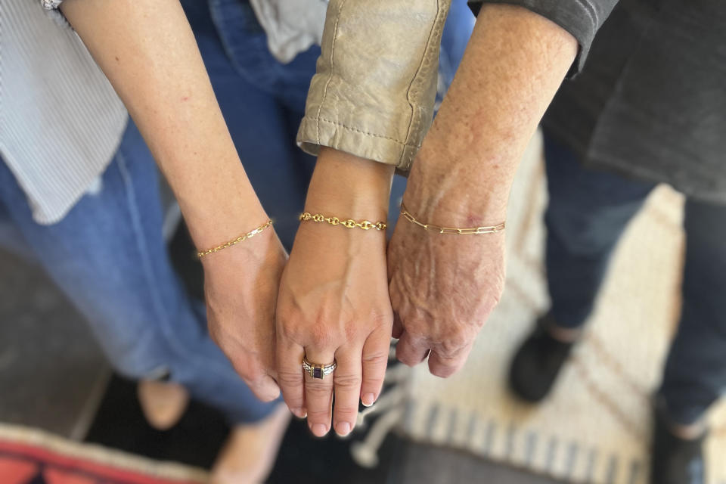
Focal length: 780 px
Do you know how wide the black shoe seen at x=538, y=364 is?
Approx. 0.3 ft.
